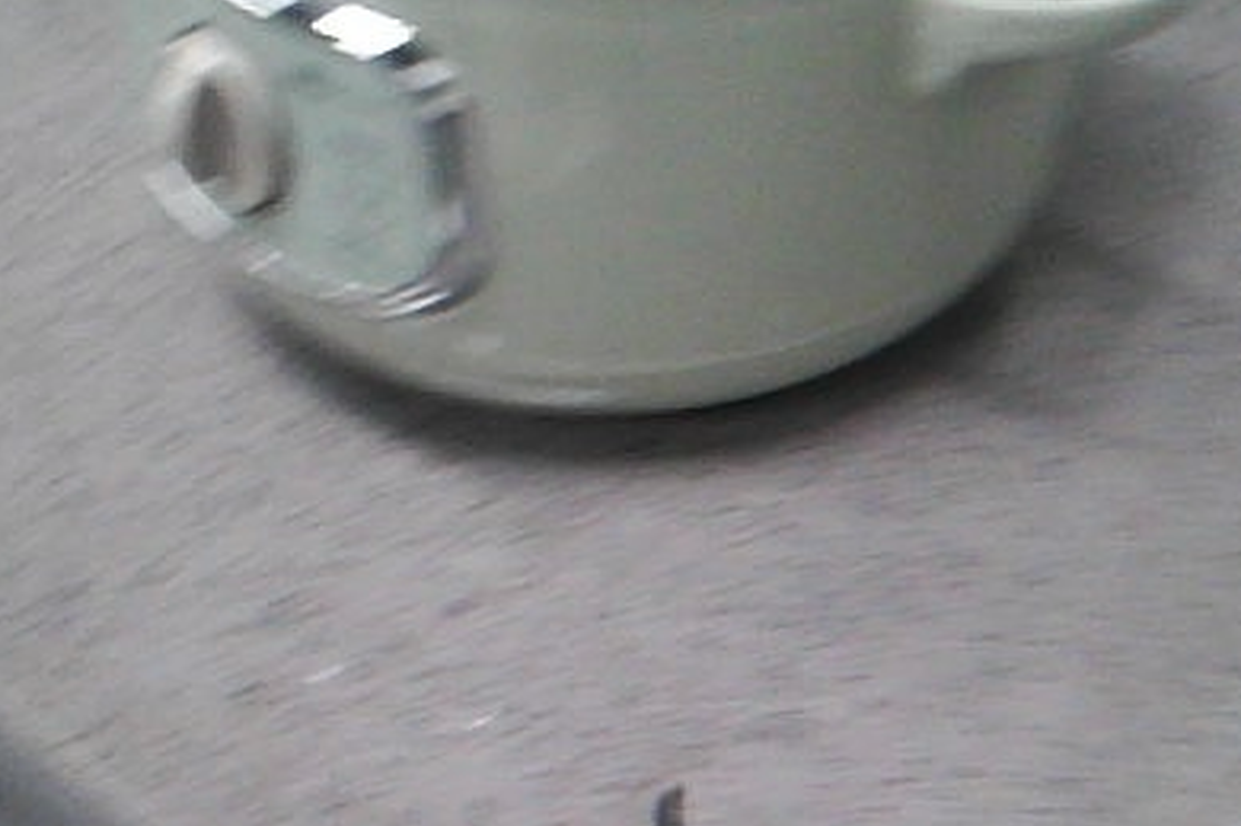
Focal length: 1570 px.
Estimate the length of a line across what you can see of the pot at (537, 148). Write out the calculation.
True span ≈ 21.9 cm
Opposite edges: (148, 111), (1070, 111)
Span in pixels = 1070 - 148 = 922 px
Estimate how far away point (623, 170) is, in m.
0.330
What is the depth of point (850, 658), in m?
0.360
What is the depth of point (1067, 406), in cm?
41.4
